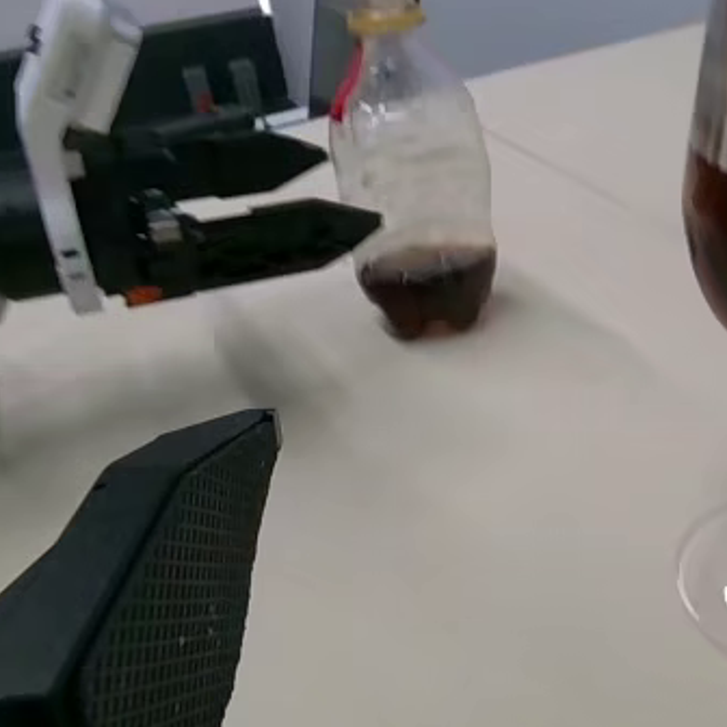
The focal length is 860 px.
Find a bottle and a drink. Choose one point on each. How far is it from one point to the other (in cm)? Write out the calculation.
Bottle: at (407, 143), depth ~ 37.2 cm
Drink: at (427, 288), depth ~ 40.6 cm
Difference in the image plane ~ 6.1 cm
Depth difference = 40.6 - 37.2 = 3.4 cm
Distance = sqrt(difference in the image plane**2 + depth difference**2) = sqrt(6.1**2 + 3.4**2) = 7.0 cm
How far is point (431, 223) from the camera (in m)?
0.39
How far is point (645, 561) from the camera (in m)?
0.29
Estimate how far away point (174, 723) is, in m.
0.07
